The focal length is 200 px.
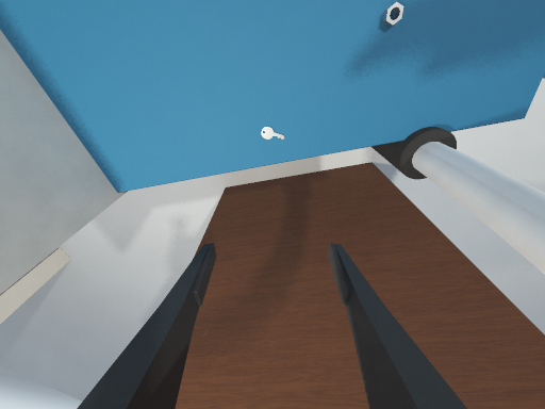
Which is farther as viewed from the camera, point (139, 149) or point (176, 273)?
point (176, 273)

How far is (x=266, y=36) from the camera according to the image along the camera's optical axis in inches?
11.13

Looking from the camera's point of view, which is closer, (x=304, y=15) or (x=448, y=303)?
(x=304, y=15)

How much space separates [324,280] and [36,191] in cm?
58.2

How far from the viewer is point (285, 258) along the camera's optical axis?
0.628 metres

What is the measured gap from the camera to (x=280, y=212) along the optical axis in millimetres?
834

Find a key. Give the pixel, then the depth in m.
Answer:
(270, 133), 0.352 m

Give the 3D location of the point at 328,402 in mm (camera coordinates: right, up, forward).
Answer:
(95, -337, 347)

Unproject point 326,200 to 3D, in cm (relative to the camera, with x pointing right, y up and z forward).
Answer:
(22.1, 1.5, 83.7)

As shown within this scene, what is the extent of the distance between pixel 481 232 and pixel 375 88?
5.041ft

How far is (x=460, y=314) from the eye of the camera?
0.413 m

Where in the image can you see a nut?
(398, 14)

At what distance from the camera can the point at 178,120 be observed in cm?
34.7

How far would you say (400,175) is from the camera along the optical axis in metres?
1.072

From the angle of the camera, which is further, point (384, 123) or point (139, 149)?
point (139, 149)

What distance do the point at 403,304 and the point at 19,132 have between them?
0.744 metres

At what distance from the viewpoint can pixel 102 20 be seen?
0.278 m

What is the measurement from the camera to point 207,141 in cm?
36.5

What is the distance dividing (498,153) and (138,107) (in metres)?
1.485
